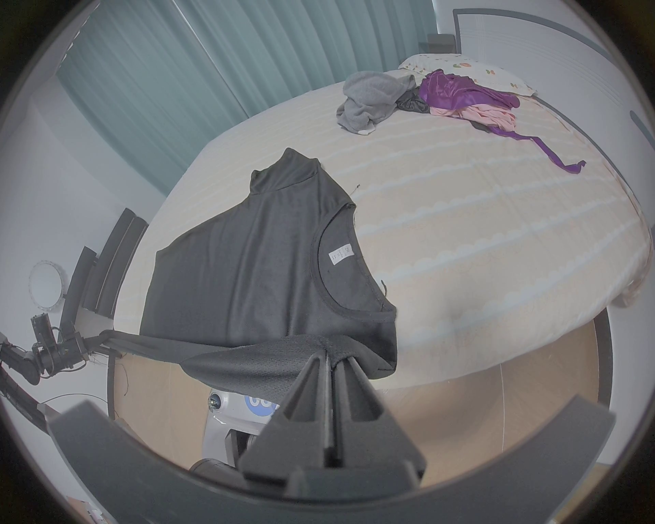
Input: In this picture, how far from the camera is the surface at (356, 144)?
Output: 35.6 cm
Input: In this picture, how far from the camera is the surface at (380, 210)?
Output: 25.4 cm
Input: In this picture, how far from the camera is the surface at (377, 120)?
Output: 38.2 cm
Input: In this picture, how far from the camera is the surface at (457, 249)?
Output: 19.1 cm
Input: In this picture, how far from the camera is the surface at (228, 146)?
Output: 74.0 cm
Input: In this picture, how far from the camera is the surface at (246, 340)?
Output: 21.9 cm
